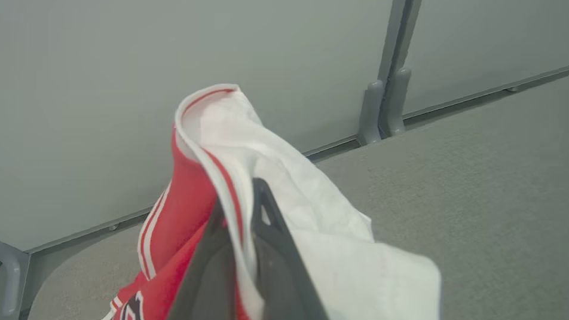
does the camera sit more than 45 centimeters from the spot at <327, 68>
yep
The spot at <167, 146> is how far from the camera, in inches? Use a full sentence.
The camera is separated from the spot at <167, 146> by 23.0 inches.
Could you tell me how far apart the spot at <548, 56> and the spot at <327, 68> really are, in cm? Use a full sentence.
The 3D distance between the spot at <548, 56> and the spot at <327, 68> comes to 62.7 centimeters.
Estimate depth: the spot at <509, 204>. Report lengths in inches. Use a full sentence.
The depth of the spot at <509, 204> is 13.9 inches.
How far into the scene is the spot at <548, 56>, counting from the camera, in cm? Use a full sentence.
The z-distance from the camera to the spot at <548, 56> is 78.2 centimeters.
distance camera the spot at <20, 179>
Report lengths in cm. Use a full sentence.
The camera is separated from the spot at <20, 179> by 52.2 centimeters.
